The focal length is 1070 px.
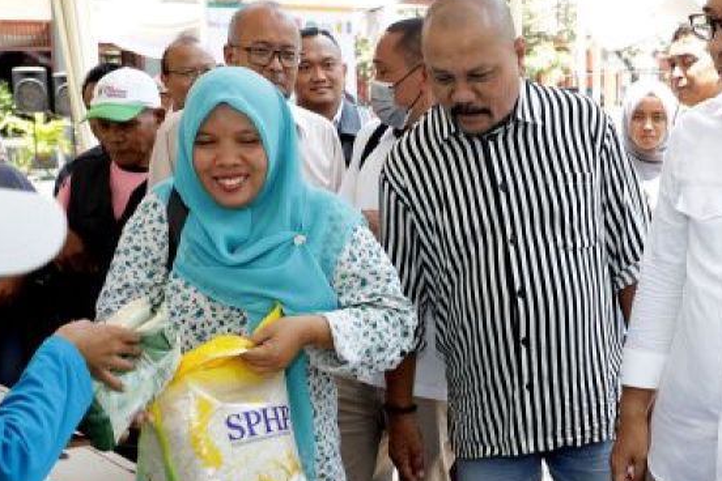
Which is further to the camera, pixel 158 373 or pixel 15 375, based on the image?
pixel 15 375

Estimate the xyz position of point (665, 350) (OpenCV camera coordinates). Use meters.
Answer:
(0.69, 0.25, 2.36)

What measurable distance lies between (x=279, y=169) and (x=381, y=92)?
190 centimetres

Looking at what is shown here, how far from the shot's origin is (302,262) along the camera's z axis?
7.43ft

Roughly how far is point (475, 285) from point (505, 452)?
0.42m

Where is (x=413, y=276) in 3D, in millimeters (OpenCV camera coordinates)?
(138, 93, 2772)

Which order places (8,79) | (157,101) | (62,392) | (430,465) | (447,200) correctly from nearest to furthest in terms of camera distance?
(62,392)
(447,200)
(430,465)
(157,101)
(8,79)

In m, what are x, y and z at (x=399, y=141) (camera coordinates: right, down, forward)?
(0.10, -0.25, 2.81)

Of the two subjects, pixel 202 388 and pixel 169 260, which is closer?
pixel 202 388

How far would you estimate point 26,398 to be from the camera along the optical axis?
153 centimetres

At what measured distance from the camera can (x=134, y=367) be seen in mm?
1738

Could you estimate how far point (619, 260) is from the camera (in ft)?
9.16

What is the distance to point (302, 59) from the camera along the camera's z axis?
447 cm

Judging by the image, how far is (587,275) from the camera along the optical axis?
2673 millimetres

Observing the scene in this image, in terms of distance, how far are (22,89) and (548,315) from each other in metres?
16.7

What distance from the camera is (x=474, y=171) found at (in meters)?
2.64

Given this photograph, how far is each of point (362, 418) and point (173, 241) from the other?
4.18 feet

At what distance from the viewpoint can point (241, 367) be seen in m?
1.88

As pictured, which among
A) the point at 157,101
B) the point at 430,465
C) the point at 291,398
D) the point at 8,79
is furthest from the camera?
the point at 8,79

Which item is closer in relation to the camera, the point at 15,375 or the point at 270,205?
the point at 270,205

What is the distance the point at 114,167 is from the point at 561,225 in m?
2.00

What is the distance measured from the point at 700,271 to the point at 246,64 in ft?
7.38

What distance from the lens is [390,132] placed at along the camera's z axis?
3.79 m
